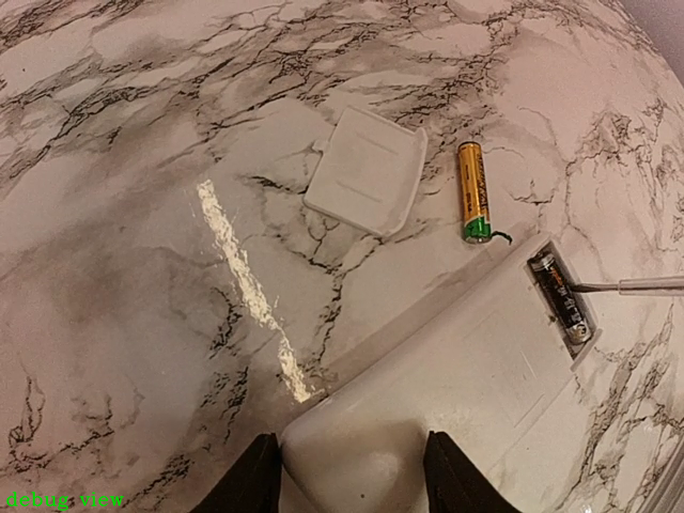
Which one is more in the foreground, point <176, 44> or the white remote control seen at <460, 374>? the white remote control seen at <460, 374>
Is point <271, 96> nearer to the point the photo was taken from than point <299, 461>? no
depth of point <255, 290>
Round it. 0.11 m
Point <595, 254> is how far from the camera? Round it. 0.16 m
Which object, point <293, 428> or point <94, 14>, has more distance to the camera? point <94, 14>
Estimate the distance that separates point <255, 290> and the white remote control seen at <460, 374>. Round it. 0.07 m
